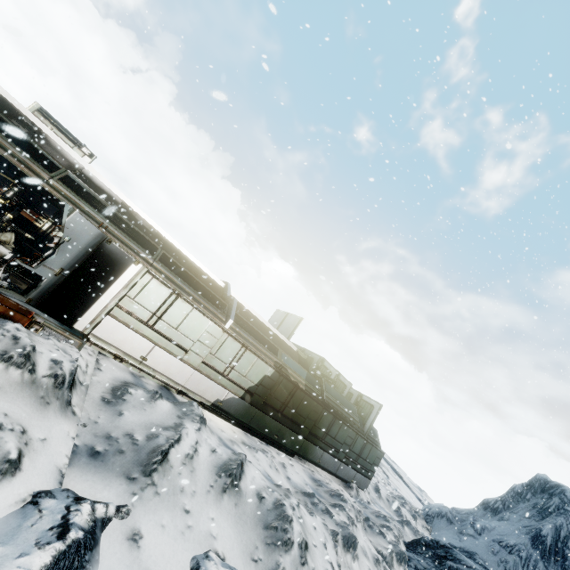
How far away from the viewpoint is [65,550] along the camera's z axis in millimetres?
3625

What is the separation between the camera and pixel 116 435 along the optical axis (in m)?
6.18

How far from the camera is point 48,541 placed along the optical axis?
3619 mm

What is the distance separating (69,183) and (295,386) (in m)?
13.5

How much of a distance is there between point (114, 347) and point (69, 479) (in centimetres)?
485

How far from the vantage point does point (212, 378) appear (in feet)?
36.5

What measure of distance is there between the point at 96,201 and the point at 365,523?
18.9 metres

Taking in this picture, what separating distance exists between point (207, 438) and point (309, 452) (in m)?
8.49

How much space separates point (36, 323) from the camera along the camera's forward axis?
22.3 ft

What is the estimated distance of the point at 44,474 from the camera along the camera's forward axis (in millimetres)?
4547

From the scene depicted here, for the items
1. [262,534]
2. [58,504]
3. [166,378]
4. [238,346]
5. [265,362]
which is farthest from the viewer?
[265,362]

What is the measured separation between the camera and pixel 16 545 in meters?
3.46

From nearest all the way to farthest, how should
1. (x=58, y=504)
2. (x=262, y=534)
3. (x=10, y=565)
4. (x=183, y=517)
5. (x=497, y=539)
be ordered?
(x=10, y=565)
(x=58, y=504)
(x=183, y=517)
(x=262, y=534)
(x=497, y=539)

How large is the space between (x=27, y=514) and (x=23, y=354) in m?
2.68

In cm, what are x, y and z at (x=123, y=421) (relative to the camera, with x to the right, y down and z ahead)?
(-378, 319, 666)

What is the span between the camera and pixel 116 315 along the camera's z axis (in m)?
9.06

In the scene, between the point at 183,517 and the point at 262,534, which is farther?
the point at 262,534

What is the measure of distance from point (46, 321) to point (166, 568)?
6.47 m

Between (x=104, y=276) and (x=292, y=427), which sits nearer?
(x=104, y=276)

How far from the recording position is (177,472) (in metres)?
6.32

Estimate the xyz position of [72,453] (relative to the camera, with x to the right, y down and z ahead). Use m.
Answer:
(-3.93, 3.13, 5.28)

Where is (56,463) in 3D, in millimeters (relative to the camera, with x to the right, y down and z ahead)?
(-3904, 3052, 4871)

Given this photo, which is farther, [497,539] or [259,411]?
[497,539]
